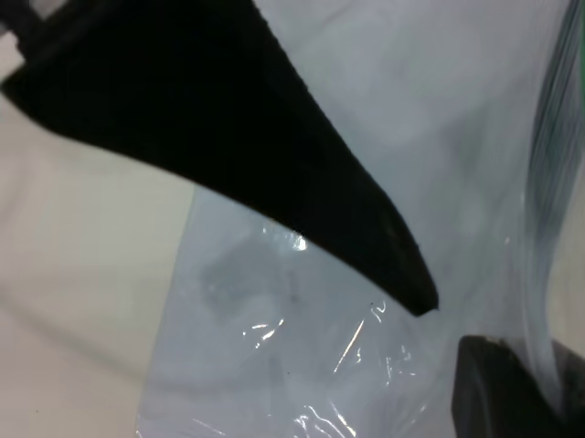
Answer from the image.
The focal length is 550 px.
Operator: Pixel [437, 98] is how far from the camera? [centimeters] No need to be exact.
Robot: approx. 28 cm
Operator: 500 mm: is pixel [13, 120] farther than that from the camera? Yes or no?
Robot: no
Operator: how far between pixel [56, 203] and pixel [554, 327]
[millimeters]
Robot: approx. 237 mm
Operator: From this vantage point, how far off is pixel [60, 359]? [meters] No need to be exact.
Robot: approx. 0.25 m
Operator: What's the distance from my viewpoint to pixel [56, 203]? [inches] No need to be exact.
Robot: approx. 11 in
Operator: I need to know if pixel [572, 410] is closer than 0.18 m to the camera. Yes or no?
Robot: yes
